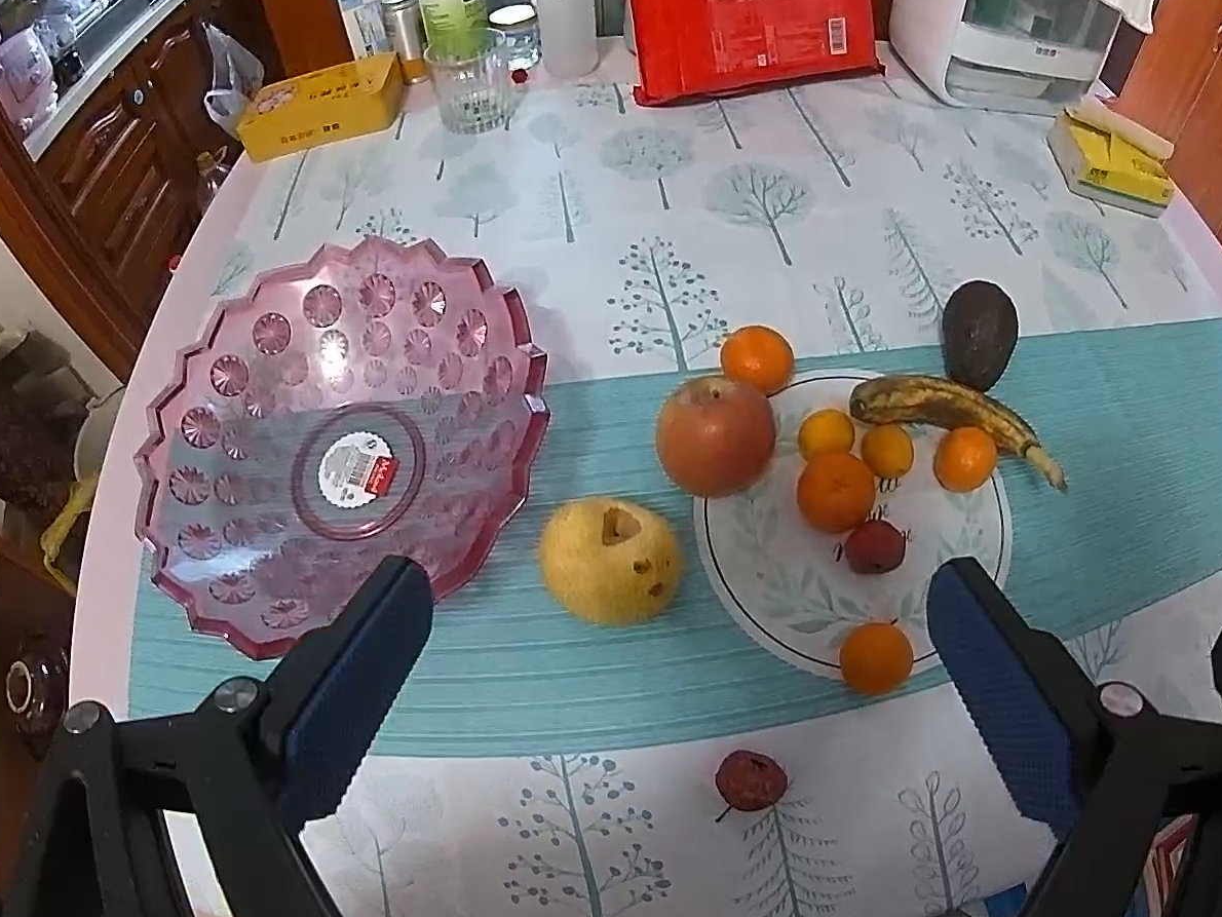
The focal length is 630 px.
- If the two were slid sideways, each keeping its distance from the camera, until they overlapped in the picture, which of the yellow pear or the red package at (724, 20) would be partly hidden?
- The red package
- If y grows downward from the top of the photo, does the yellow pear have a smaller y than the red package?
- No
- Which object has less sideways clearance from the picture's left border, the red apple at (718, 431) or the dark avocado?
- The red apple
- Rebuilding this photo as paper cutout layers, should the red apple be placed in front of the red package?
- Yes
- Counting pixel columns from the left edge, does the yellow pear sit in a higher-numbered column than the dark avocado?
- No
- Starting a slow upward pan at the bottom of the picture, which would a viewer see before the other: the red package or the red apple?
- The red apple
